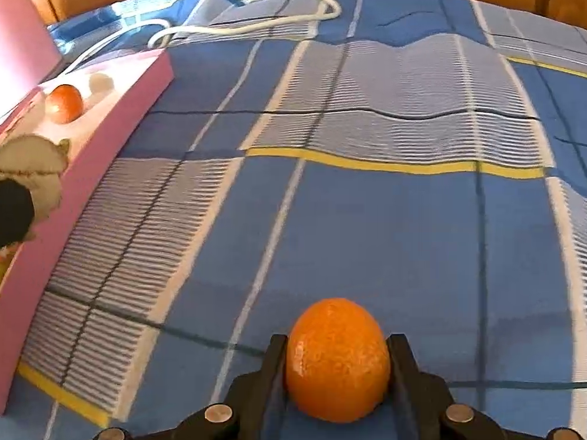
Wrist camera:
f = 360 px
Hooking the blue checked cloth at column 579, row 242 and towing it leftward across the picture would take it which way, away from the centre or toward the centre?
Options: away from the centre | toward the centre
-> toward the centre
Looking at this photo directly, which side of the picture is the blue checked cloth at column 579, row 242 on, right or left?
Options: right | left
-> right
